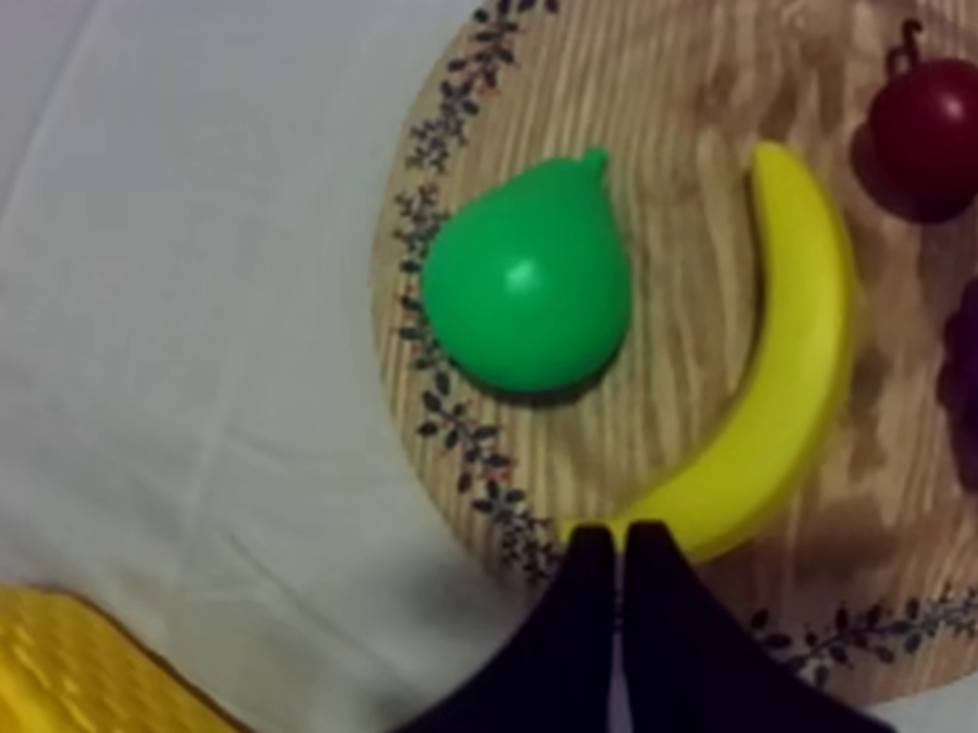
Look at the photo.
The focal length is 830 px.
A point further along the ray from the yellow banana near (774,371) past the green pear near (525,286) lies on which side of the green pear near (525,286), left or right?
Answer: left
If the robot visits the small red fruit near (940,128) first and then the yellow banana near (774,371), which way does it travel between them, right or left?
Answer: left
A scan reads the image's pixels row by row starting from the bottom. Which does it reach first, the green pear near (525,286) or the small red fruit near (940,128)?
Answer: the green pear
Should the operator aim the camera further right or left to push the small red fruit near (940,128) out of the frame sooner?
Answer: left
